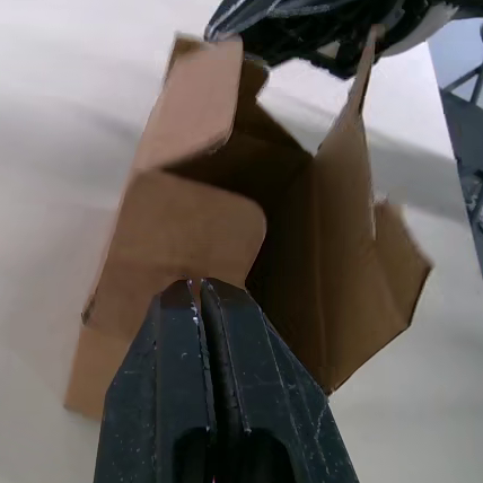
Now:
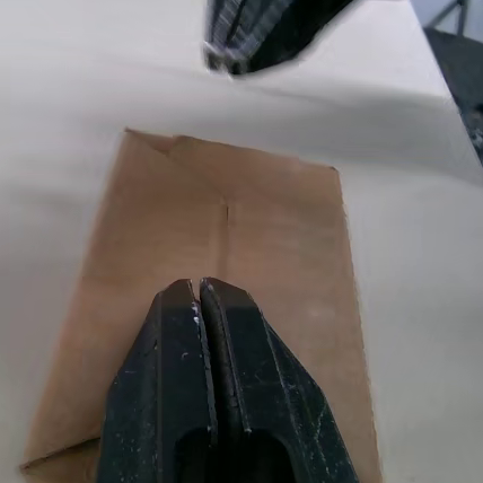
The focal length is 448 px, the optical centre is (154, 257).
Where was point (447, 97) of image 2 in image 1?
[449, 154]
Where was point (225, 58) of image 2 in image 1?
moved
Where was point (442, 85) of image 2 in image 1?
[447, 142]
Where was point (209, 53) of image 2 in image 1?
moved
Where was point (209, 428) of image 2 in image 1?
on the gripper
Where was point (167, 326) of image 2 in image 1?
on the gripper
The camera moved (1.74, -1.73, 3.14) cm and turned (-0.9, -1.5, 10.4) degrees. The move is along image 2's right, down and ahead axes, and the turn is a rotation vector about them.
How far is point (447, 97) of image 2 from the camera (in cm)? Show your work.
Same point in image 1: (449, 154)
Lens distortion: too large to triangulate
Depth ≈ 31.7 cm
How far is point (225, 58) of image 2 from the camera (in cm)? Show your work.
Same point in image 1: it moved, so can't triangulate
Depth ≈ 8.5 cm
